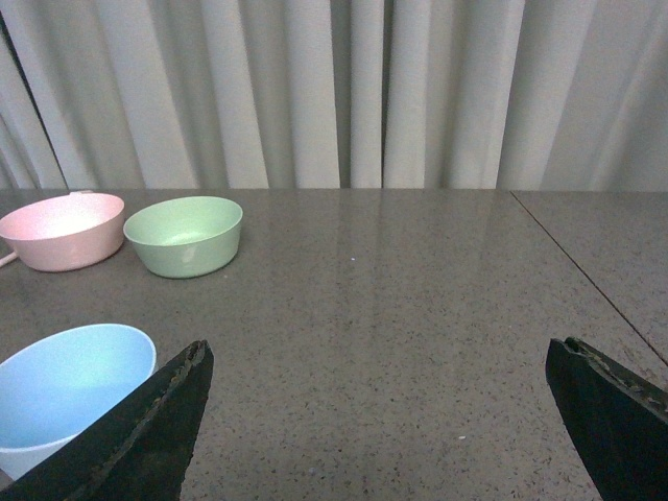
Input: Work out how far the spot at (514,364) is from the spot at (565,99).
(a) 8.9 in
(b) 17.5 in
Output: (b) 17.5 in
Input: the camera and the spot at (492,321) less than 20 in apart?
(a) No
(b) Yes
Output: (b) Yes
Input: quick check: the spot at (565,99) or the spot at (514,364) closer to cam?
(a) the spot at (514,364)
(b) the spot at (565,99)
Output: (a) the spot at (514,364)
